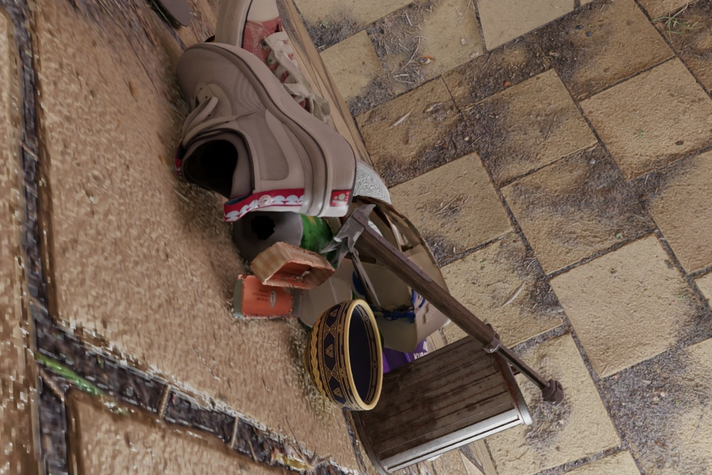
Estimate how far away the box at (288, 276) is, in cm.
64.1
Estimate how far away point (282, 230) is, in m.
0.71
